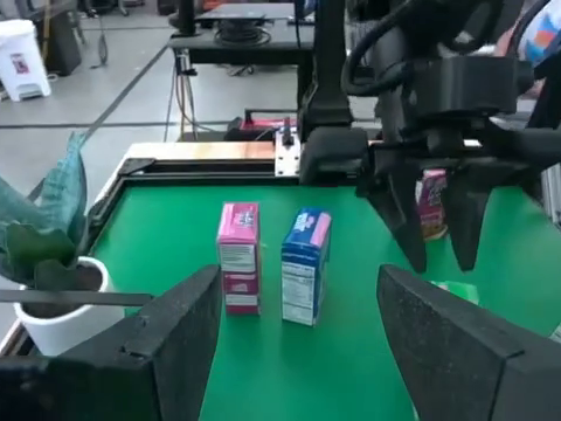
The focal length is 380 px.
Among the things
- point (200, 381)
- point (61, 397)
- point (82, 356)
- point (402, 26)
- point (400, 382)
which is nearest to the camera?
point (61, 397)

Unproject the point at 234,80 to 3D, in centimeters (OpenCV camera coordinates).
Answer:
(-44.9, -126.1, 365.9)

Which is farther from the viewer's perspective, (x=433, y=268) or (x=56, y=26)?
(x=56, y=26)

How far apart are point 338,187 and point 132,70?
3919 millimetres

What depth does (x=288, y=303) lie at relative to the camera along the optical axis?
43.5 centimetres

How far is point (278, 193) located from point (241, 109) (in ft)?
8.418

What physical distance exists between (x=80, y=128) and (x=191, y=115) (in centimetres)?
191.0

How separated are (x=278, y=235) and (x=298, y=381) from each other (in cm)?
23.9

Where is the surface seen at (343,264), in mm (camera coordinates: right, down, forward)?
(87, 77, 536)

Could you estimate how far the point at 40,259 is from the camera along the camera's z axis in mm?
329

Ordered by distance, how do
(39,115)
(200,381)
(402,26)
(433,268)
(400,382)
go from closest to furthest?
(200,381)
(402,26)
(400,382)
(433,268)
(39,115)

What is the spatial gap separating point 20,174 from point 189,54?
6.274ft

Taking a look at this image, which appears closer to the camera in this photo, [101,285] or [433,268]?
[101,285]

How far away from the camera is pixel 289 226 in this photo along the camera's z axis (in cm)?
60.6

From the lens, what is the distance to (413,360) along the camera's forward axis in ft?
0.284

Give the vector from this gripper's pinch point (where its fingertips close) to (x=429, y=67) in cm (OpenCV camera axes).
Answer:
(9.2, -11.4, 14.2)

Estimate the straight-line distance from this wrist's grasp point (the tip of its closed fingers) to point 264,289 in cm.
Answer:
39.8

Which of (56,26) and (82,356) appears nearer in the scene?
(82,356)

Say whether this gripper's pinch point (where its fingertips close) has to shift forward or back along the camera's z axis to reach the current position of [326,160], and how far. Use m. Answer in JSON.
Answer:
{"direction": "forward", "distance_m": 0.150}

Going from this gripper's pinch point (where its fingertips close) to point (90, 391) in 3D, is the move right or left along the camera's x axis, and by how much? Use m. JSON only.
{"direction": "left", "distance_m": 0.027}

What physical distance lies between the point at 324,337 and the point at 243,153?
450mm

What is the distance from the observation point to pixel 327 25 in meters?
0.550

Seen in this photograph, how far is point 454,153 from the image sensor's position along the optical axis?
280 mm

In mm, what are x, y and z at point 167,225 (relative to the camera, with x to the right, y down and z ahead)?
(-182, 24, 604)

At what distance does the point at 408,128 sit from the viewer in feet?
0.896

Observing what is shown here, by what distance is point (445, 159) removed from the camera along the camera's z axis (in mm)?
284

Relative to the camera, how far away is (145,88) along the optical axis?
139.88 inches
